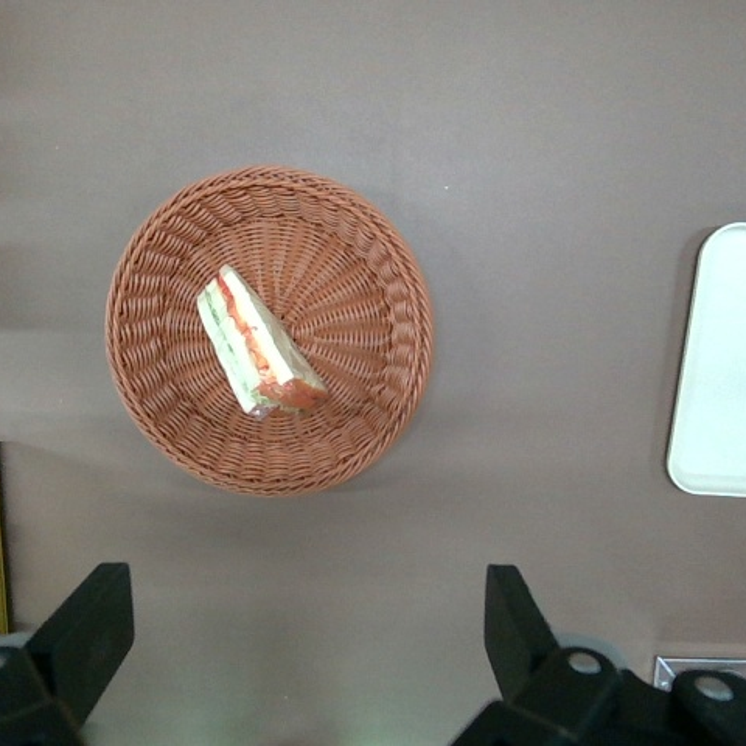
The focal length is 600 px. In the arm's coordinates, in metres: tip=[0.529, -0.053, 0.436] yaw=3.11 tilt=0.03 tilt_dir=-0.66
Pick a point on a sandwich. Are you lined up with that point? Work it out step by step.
Sandwich: pixel (269, 373)
Where the gripper would land: (356, 371)
Error right in the image ≈ -0.064 m
Error up in the image ≈ 0.013 m
Image right, in the arm's axes = (cos(yaw), sin(yaw)) = (cos(3.11), sin(3.11)) = (-1.000, 0.032)
Image up, in the arm's axes = (-sin(yaw), cos(yaw)) = (-0.032, -1.000)
Move = error right * image right + error up * image up = -0.064 * (-1.000, 0.032) + 0.013 * (-0.032, -1.000) = (0.064, -0.015) m
Goal = tip + move = (0.529, -0.053) + (0.064, -0.015) = (0.593, -0.068) m
Distance to move = sqrt(0.064^2 + (-0.015)^2) = 0.066 m
Lined up (within 0.02 m)? 0.066 >= 0.02, so no
